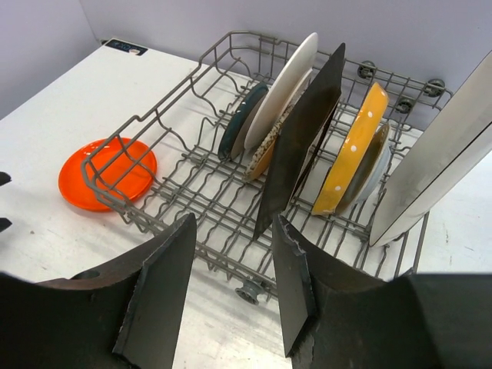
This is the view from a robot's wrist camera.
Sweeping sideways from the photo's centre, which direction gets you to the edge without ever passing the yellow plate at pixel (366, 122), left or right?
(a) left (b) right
(a) left

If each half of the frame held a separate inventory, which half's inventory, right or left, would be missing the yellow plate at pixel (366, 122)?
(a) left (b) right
(a) left

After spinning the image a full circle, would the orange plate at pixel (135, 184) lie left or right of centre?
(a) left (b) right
(a) left

